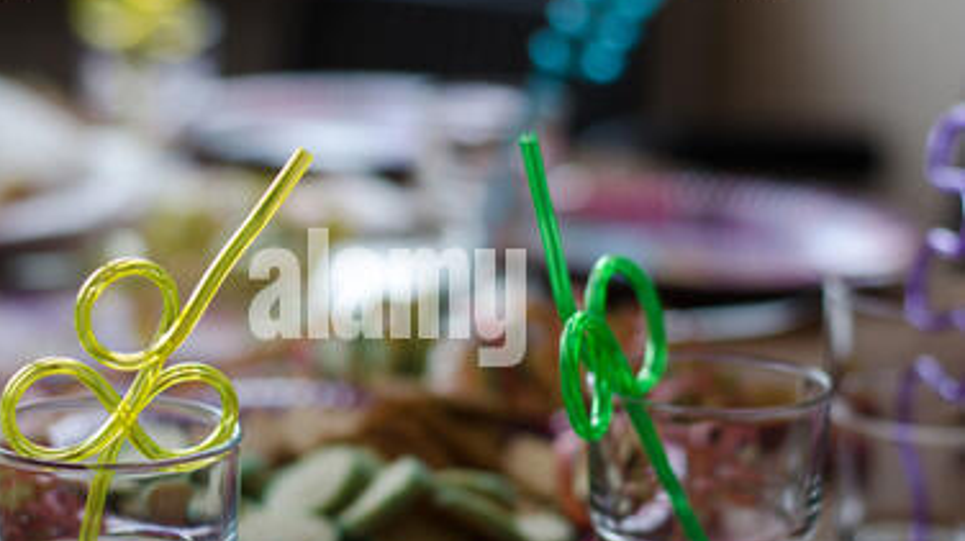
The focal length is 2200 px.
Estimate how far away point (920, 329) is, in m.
0.85
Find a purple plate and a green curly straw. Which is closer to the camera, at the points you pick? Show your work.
Purple plate: at (730, 232), depth ≈ 132.9 cm
Green curly straw: at (619, 375), depth ≈ 68.0 cm
Depths: 68.0 < 132.9
Answer: green curly straw
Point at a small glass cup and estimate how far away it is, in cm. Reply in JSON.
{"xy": [735, 506], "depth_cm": 72.0}
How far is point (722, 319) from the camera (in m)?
1.12
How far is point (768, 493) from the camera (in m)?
0.71
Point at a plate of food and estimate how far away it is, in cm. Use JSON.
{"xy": [393, 493], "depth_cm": 77.2}
